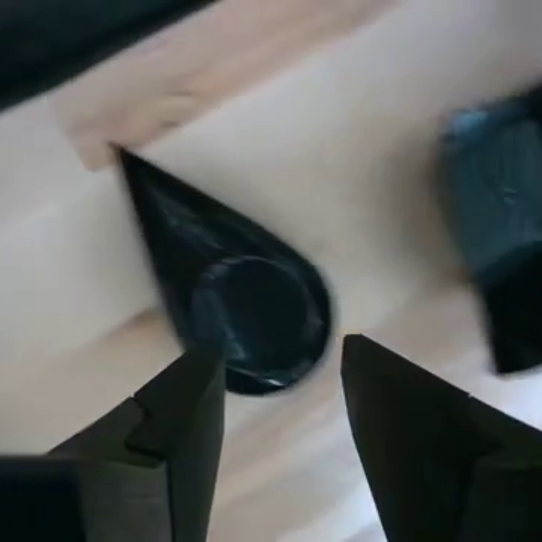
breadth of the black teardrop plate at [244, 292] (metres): 0.037
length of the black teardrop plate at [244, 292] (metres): 0.082
